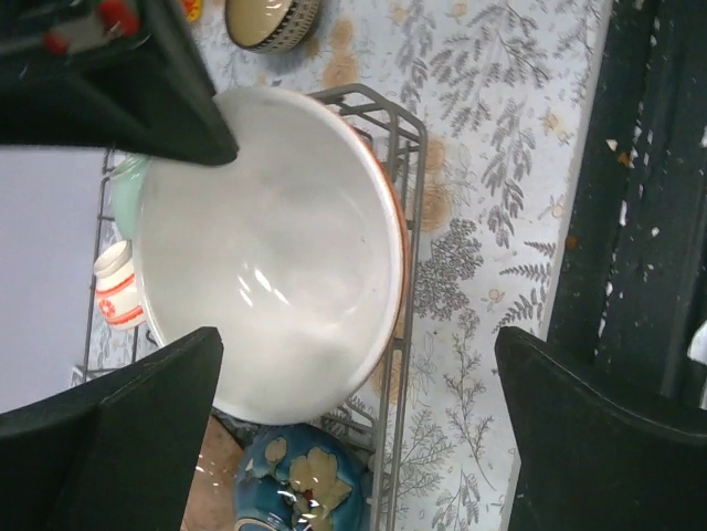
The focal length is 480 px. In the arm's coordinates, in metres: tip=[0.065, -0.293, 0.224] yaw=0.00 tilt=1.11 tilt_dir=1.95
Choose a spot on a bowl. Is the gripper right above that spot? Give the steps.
Bowl: pixel (271, 24)
Where the gripper would land: (372, 330)
Error right in the image ≈ -0.238 m
Error up in the image ≈ 0.286 m
Image right, in the arm's axes = (cos(yaw), sin(yaw)) = (cos(0.00), sin(0.00)) = (1.000, 0.000)
Image up, in the arm's axes = (-sin(yaw), cos(yaw)) = (0.000, 1.000)
Move = error right × image right + error up × image up = -0.238 × (1.000, 0.000) + 0.286 × (0.000, 1.000) = (-0.238, 0.286) m
Goal = tip + move = (0.065, -0.293) + (-0.238, 0.286) = (-0.173, -0.007) m
Distance to move = √((-0.238)² + 0.286²) = 0.372 m
Lined up (within 0.02 m)? 0.372 ≥ 0.02, so no
